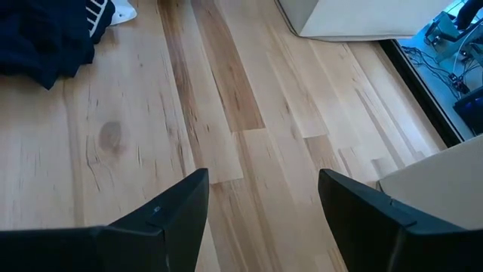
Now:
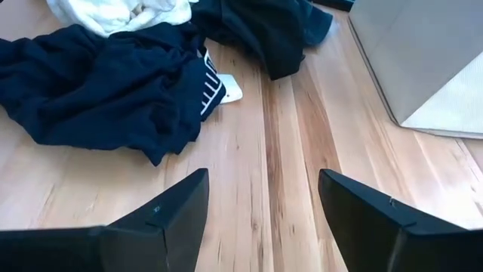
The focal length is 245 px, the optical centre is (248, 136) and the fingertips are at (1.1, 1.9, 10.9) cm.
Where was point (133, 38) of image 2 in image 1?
out of view
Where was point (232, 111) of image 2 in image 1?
[129, 31]
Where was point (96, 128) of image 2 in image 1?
out of view
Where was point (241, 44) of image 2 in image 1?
out of view
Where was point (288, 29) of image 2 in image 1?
out of view
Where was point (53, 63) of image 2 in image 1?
out of view
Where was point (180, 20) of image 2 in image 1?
out of view
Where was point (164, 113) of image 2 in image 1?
[39, 26]
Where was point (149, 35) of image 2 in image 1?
out of view
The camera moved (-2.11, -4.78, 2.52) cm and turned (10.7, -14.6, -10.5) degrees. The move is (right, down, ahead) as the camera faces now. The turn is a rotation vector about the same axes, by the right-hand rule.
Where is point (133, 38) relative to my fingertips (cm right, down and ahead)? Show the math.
In image 1: out of view, so can't triangulate
Estimated depth ≈ 22.1 cm
Right of the camera = (x - centre x) × depth / focal length = (133 - 248) × 22.1 / 245 = -10.4 cm
Down from the camera = (y - centre y) × depth / focal length = (38 - 136) × 22.1 / 245 = -8.8 cm
From the fingertips = (right, down, depth) - fingertips = (-10.4, -8.8, 22.1) - (1.1, 1.9, 10.9) = (-11.5, -10.7, 11.2) cm
If I closed now, would that point be between the fingertips? no
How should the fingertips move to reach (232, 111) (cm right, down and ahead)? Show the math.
In image 1: (129, 31)
Lens distortion: small
Without the rotation = (129, 31) rotated by (-10.7, 14.6, 10.5) degrees = (218, 75)
Shift in y = 75 - 111 = -36 px
Pixels from centre = 75 - 136 = -61 px
Depth = (focal length × move down - pixels from centre × move ahead) / shift = (245 × (-4.78) - (-61) × 2.52) / (-36) = (-1171.1 - (-153.72)) / (-36) = -1017.38 / (-36) = 28.3 cm
Right of the camera = (x - centre x) × depth / focal length = (232 - 248) × 28.3 / 245 = -1.8 cm
Down from the camera = (y - centre y) × depth / focal length = (111 - 136) × 28.3 / 245 = -2.9 cm
From the fingertips = (right, down, depth) - fingertips = (-1.8, -2.9, 28.3) - (1.1, 1.9, 10.9) = (-2.9, -4.8, 17.4) cm
If I closed now, would that point be between the fingertips? no
